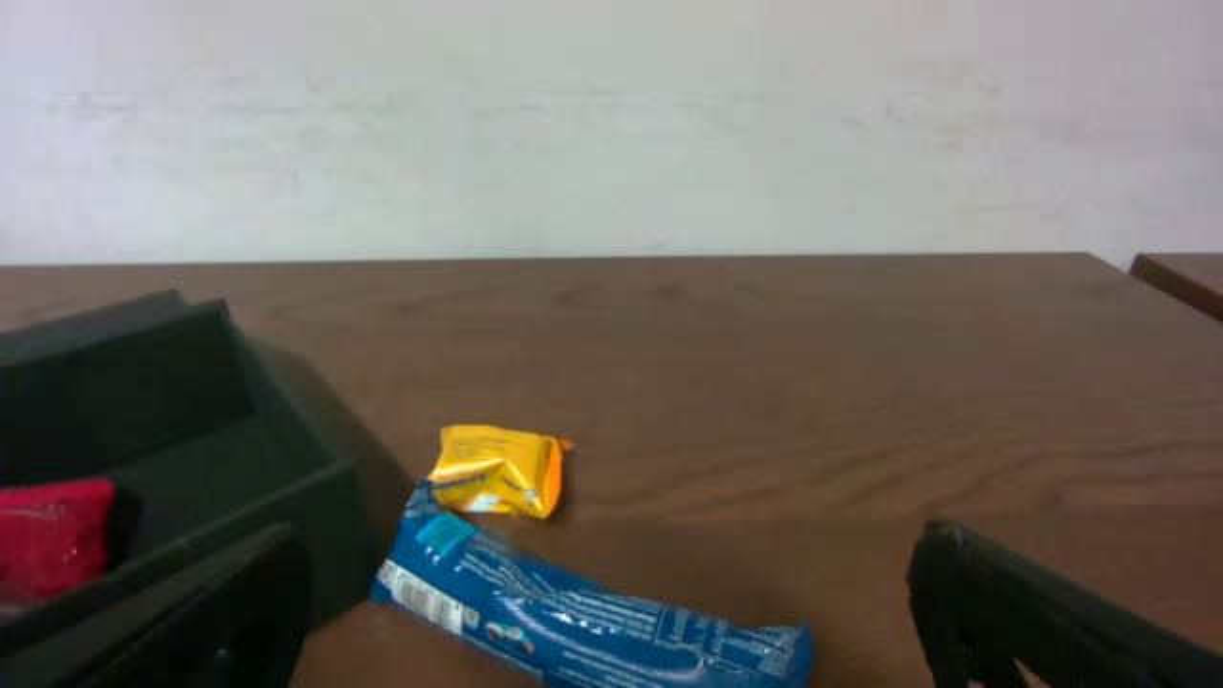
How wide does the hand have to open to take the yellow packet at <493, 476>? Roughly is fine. 4cm
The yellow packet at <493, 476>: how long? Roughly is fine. 6cm
